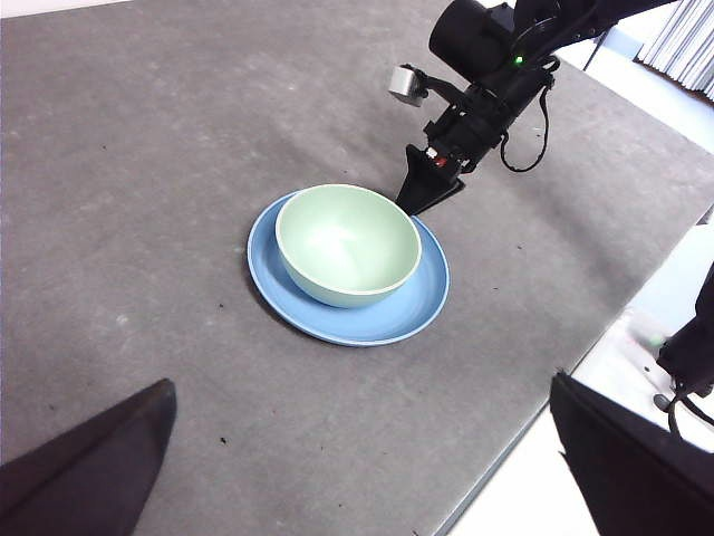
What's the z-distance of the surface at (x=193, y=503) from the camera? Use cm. about 34.9 centimeters
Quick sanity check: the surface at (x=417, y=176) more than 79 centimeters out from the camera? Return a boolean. false
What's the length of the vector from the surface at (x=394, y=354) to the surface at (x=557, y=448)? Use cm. about 16.0 centimeters
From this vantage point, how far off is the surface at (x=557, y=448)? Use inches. about 17.3 inches
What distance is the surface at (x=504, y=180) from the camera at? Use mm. about 676 millimeters
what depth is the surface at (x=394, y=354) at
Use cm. about 46.3 centimeters
